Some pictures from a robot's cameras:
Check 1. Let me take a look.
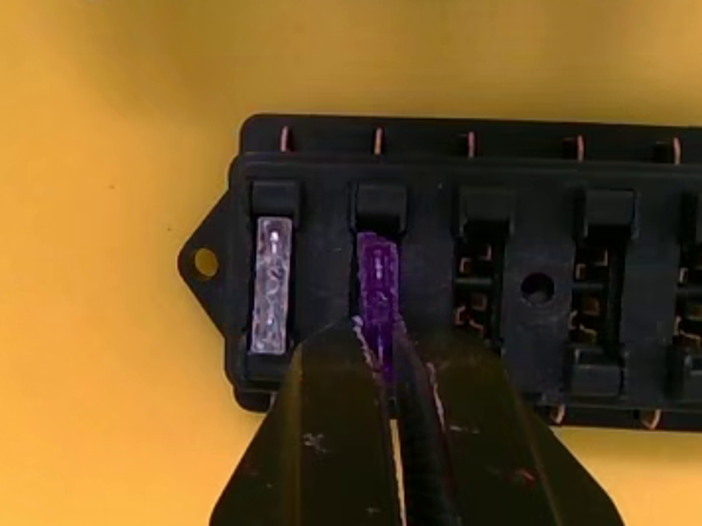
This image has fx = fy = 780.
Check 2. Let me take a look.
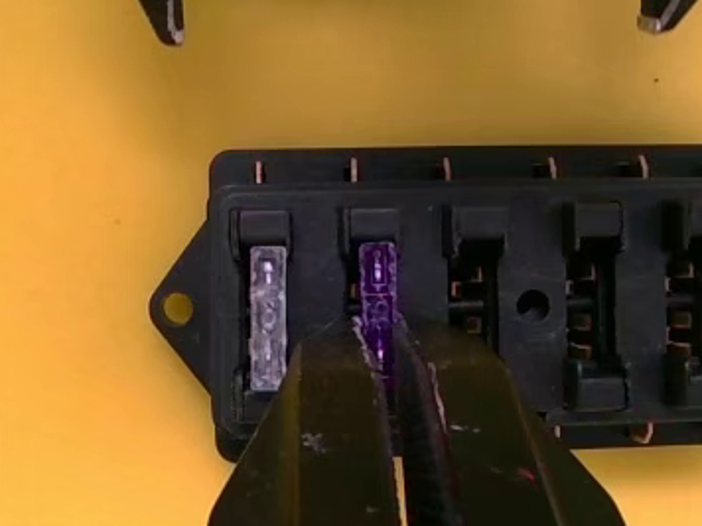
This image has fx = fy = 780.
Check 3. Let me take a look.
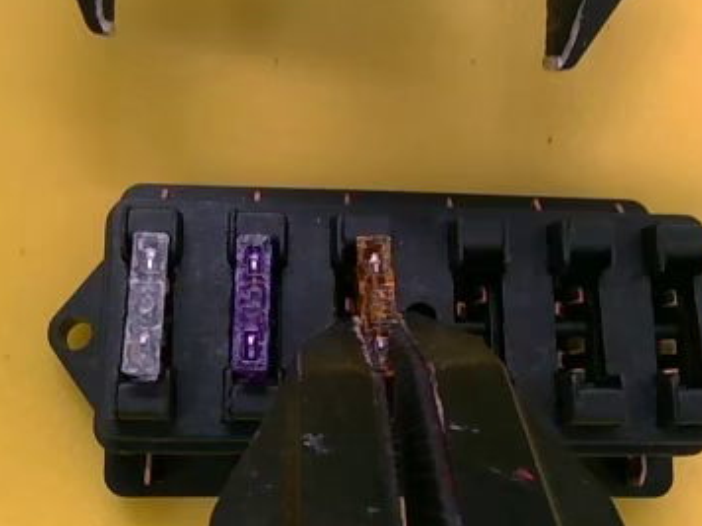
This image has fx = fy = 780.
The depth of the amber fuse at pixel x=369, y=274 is 110 millimetres.
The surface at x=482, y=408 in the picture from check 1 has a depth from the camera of 73 millimetres.
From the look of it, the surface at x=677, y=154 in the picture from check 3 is 150 millimetres from the camera.
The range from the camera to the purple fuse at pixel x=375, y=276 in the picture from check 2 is 108 millimetres.
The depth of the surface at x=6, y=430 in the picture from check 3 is 118 millimetres.
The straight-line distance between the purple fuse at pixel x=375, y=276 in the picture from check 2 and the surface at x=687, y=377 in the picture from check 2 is 46 millimetres.
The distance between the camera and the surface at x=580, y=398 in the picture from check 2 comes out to 108 millimetres.
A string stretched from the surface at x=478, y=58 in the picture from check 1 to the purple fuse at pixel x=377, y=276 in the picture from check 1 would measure 49 millimetres.
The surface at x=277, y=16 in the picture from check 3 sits 146 millimetres from the camera.
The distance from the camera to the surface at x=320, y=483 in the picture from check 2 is 63 millimetres.
